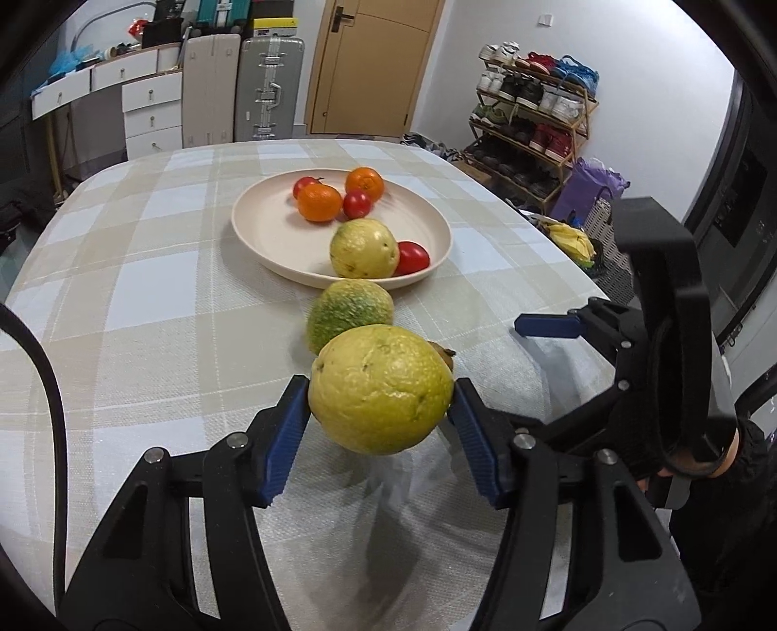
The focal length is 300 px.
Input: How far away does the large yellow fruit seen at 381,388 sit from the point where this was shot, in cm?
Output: I'd estimate 9.0 cm.
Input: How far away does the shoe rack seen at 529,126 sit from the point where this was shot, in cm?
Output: I'd estimate 132.8 cm.
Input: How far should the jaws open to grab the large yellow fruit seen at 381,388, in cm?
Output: It measures about 5.1 cm.
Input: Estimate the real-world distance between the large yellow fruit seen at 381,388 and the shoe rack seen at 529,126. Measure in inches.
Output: About 71.8 in apart.
